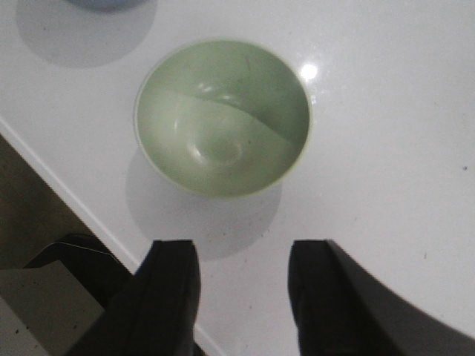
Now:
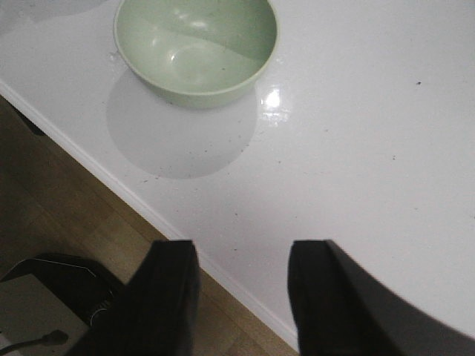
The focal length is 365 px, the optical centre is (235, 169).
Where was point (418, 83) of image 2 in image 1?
[465, 168]
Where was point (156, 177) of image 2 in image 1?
hidden
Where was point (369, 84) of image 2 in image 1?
[409, 167]
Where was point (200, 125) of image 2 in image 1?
[220, 206]
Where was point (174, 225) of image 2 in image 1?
hidden
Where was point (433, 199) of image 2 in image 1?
[463, 309]
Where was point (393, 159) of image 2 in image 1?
[425, 258]
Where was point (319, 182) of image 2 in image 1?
hidden
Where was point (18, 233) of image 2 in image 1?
[48, 213]
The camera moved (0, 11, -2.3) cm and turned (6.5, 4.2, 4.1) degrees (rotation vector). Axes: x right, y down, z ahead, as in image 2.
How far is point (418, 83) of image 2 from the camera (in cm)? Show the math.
Same point in image 1: (465, 168)
Lens distortion: small
Without the rotation = (465, 168) rotated by (-6.5, -4.2, -4.1) degrees = (431, 194)
Parallax in y = 194 - 83 = 111 px
Pixels from centre = 194 - 169 = 25 px
Depth = (focal length · move down - pixels from centre · move ahead) / parallax = (365 · 11 - 25 · (-2.3)) / 111 = (4015 - (-57.5)) / 111 = 4072.5 / 111 = 36.7 cm
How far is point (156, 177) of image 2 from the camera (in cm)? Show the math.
Same point in image 1: hidden, so can't triangulate
Depth by eye ≈ 31.3 cm
